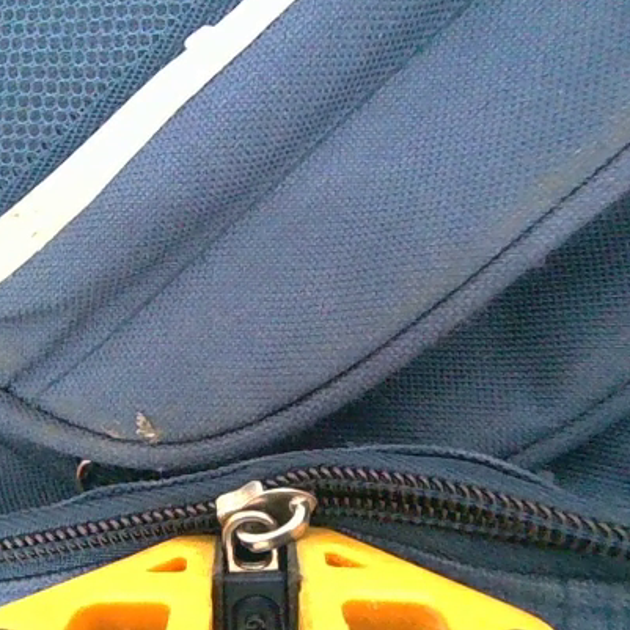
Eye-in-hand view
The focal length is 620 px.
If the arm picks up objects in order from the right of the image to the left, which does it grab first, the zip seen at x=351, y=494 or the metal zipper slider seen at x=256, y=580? the zip
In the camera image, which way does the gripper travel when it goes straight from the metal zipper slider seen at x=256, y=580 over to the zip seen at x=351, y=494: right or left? right
